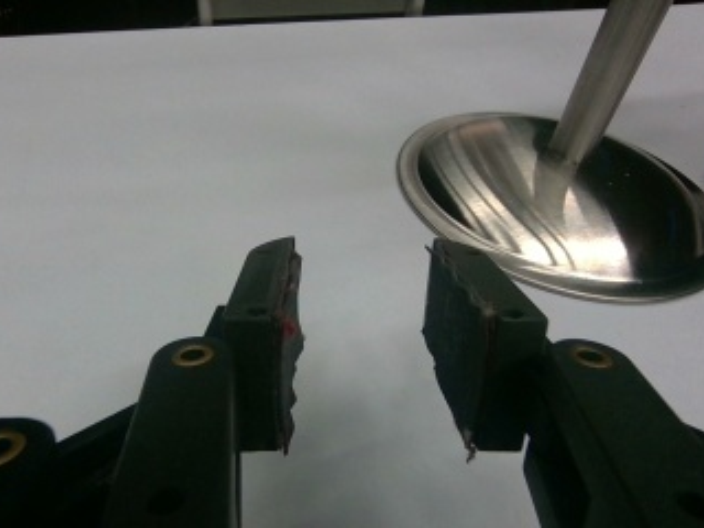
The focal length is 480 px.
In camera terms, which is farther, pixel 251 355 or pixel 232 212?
pixel 232 212

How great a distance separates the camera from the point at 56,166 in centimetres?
21.1

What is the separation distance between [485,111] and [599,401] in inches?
10.33

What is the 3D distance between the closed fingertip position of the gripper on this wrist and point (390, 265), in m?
0.074

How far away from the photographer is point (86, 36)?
1.076 feet

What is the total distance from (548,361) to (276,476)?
8.1cm

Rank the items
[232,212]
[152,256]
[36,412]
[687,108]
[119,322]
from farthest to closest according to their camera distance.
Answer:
1. [687,108]
2. [232,212]
3. [152,256]
4. [119,322]
5. [36,412]

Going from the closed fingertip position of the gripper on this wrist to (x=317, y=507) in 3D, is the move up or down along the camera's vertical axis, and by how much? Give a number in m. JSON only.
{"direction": "down", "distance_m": 0.058}

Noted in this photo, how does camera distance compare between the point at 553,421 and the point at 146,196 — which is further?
the point at 146,196

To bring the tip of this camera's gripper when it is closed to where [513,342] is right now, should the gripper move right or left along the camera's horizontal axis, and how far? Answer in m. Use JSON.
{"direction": "right", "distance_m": 0.022}

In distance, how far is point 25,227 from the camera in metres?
0.179

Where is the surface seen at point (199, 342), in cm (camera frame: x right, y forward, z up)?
(-2.4, 7.3, -1.2)

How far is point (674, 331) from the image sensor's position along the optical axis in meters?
0.175

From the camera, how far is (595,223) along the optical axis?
0.206 m

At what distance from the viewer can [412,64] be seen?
0.337 meters

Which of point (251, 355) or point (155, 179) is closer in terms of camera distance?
point (251, 355)

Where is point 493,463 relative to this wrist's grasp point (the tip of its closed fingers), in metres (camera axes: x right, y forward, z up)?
(0.036, 0.019, -0.052)

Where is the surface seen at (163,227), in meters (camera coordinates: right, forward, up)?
(-0.076, 0.188, 0.015)

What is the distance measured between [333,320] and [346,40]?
10.90 inches

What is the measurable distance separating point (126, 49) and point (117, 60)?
21 millimetres

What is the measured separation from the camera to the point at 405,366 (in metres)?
0.151

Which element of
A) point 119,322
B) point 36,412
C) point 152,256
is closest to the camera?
point 36,412

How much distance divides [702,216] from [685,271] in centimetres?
4.2

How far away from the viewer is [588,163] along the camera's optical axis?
0.233 meters

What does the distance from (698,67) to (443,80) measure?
216 mm

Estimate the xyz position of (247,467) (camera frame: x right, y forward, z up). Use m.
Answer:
(-0.027, 0.123, -0.053)

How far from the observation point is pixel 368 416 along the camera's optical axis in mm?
137
